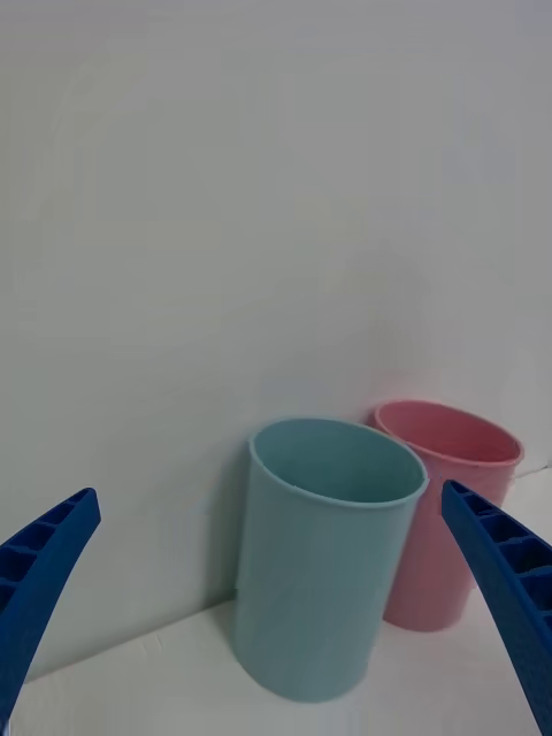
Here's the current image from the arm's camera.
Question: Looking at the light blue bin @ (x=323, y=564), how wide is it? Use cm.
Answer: approx. 14.4 cm

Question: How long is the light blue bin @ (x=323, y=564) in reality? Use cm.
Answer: approx. 26.6 cm

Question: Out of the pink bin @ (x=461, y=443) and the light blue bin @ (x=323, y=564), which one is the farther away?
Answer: the pink bin

